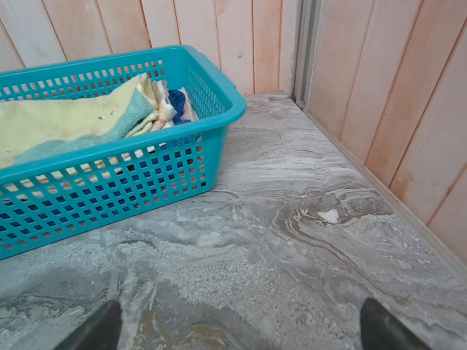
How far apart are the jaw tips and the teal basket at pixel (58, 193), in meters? 0.196 meters
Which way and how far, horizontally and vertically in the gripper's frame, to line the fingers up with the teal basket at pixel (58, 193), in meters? left: 0.153 meters / down: 0.021 meters
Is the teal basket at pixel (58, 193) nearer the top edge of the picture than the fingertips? yes
